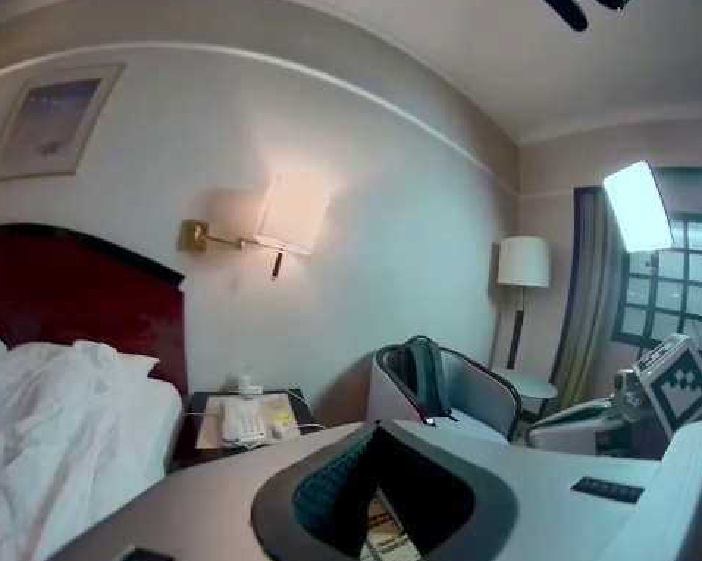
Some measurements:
The distance between the lens and pixel (414, 247) is 1.3 meters.
Looking through the camera, pixel (464, 276) is about 1.6 meters away.
When pixel (345, 306) and pixel (188, 212) are compared by camera distance, the farther is pixel (345, 306).
From the lens, pixel (382, 144) is about 1.2 meters away.
Taking depth into account, pixel (382, 144) and pixel (188, 212) are 1.1 meters apart.
